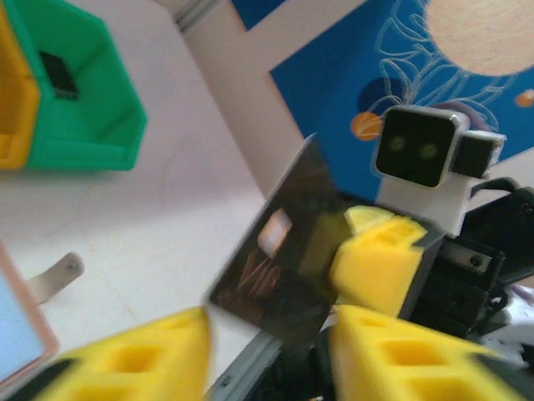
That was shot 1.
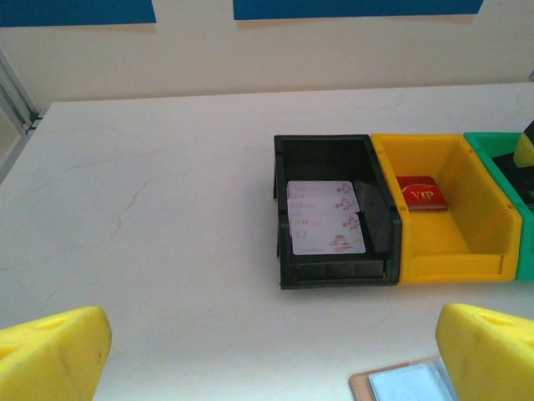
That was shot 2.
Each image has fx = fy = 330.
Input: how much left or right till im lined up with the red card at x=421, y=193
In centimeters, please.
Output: 19.8 centimetres right
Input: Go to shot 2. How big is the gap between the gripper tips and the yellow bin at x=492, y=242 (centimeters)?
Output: 34.3 centimetres
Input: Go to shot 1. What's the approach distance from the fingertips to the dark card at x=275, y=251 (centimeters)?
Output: 1.2 centimetres
